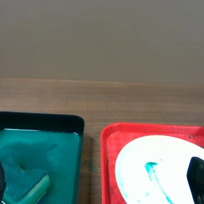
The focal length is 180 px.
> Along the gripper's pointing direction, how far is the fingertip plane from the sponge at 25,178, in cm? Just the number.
10.2
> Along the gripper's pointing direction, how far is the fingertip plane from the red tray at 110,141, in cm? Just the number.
21.8
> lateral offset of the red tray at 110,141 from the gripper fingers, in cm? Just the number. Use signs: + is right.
+2.6
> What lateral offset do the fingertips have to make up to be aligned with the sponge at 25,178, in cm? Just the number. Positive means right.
-9.3
